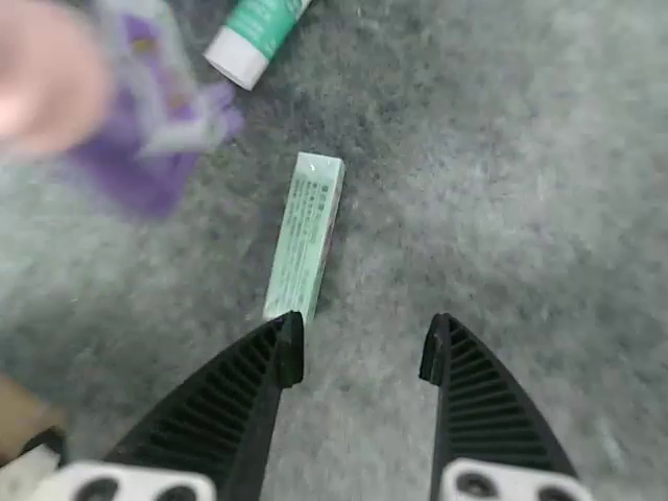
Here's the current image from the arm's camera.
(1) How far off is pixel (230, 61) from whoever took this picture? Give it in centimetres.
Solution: 16.6
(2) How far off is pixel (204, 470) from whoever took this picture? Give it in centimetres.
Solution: 7.9
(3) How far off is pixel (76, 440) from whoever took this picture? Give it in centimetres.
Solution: 18.9
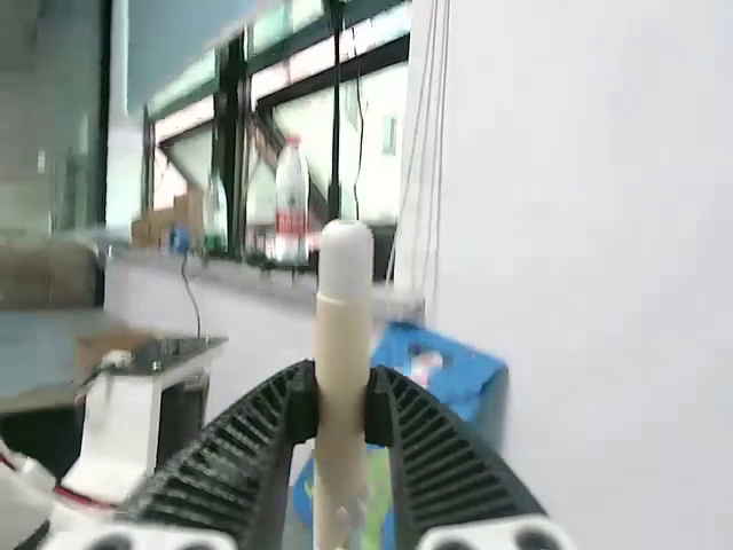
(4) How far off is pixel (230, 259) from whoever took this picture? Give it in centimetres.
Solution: 110.1
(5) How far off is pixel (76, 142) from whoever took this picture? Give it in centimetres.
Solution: 218.6
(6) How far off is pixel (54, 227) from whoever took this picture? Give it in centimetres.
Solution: 216.7
